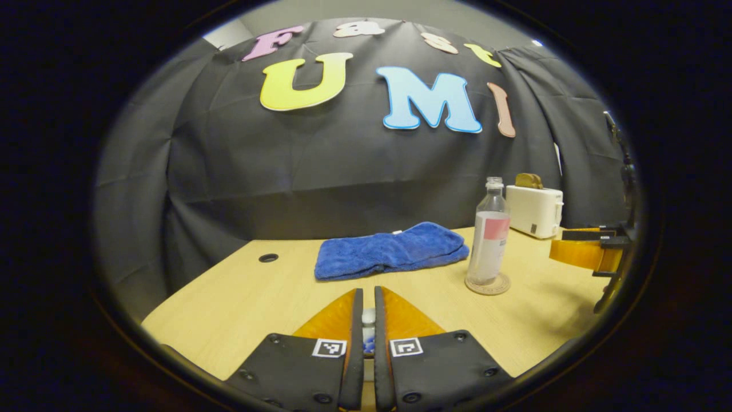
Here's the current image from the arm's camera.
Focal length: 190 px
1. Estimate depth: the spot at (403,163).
~57.4 cm
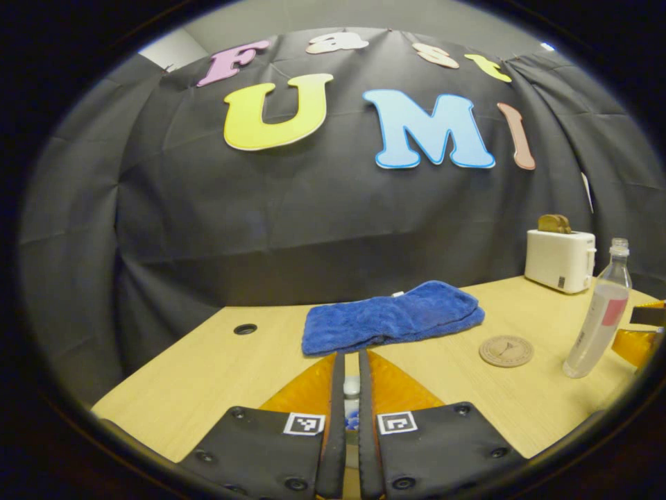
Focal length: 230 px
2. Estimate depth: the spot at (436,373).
~25.2 cm
